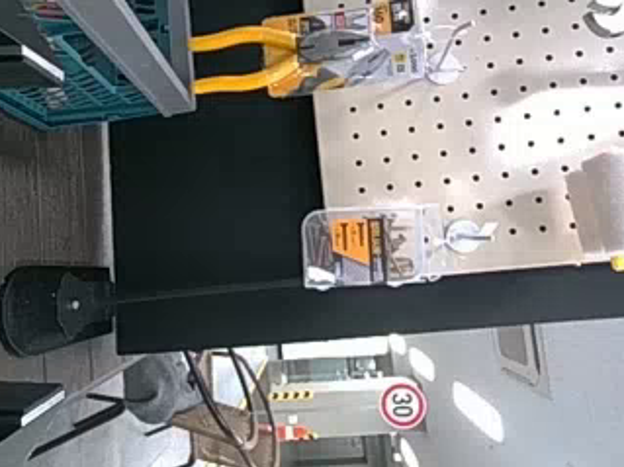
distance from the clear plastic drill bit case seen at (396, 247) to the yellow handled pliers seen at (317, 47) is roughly 7 inches
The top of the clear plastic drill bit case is 14 inches above the tabletop.
